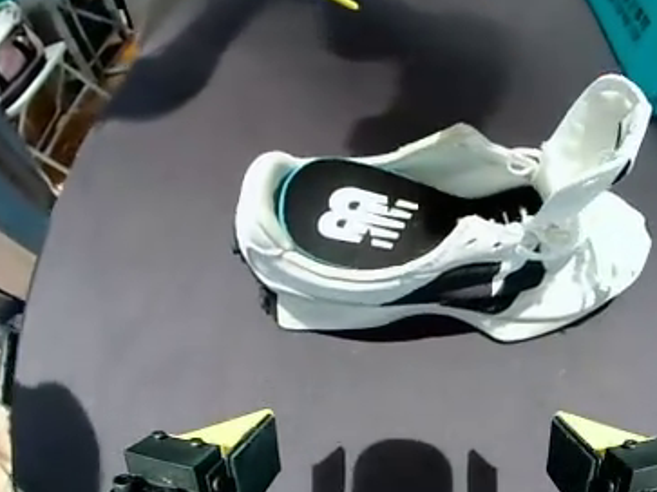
Input: What's the range from the camera to pixel (x=652, y=58)? Report lengths in mm. Roughly is fine.
Output: 288 mm.
Input: How much farther into the scene does pixel (x=265, y=87) lie than the dark insole located at (x=353, y=216)? Report lengths in mm. Roughly is fine.
Output: 167 mm.
Input: Give me the difference in range between pixel (x=379, y=131) and pixel (x=323, y=292), the first being farther. Report lengths in mm. Roughly is fine.
Output: 126 mm.
Input: Which of the two, pixel (x=151, y=312) or pixel (x=238, y=458), is further from the camera?
Output: Pixel (x=151, y=312).
Input: At what distance from the camera does pixel (x=111, y=342) appear? Report lengths in mm. Roughly is fine.
Output: 274 mm.
Input: Any idea how far pixel (x=652, y=58) is from the dark insole located at (x=353, y=216)? Report lengths in mm. Roughly is fine.
Output: 423 mm.
